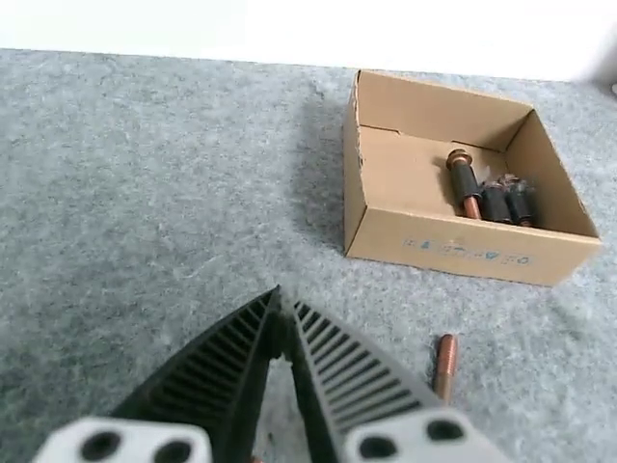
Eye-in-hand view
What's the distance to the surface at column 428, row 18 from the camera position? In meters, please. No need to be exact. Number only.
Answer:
0.43
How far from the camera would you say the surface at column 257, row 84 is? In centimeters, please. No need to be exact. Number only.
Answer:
41
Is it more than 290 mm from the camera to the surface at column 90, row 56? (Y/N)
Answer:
Y.
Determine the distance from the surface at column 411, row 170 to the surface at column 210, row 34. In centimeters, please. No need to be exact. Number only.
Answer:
22
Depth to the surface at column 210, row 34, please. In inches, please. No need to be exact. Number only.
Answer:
16
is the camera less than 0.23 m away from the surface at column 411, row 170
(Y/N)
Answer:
N.
